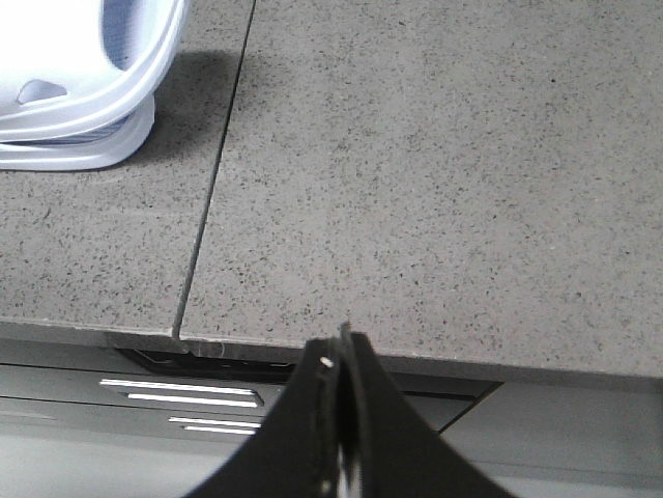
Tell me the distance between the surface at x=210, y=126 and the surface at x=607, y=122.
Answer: roughly 11.1 inches
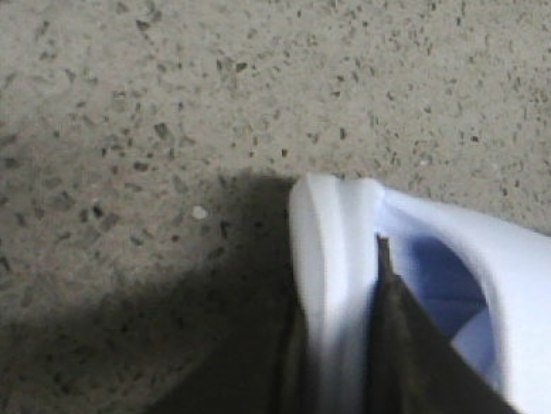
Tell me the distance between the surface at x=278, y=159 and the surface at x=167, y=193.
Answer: roughly 1.1 inches
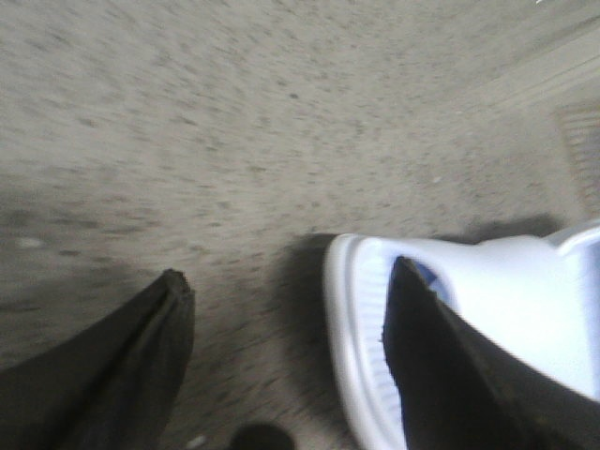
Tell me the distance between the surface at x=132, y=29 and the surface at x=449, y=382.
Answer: roughly 6.3 inches
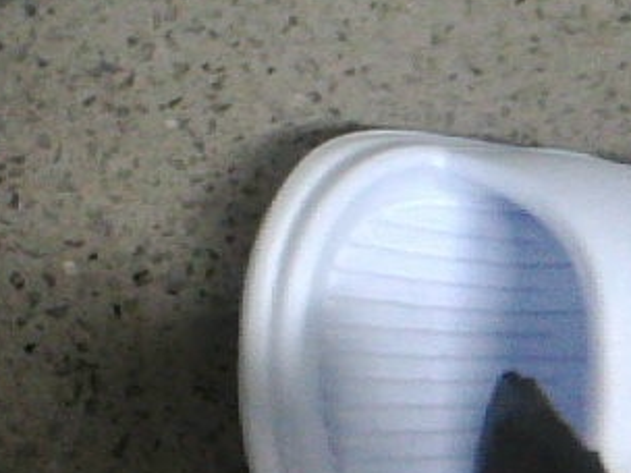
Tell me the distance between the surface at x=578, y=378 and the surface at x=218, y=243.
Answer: roughly 2.4 inches
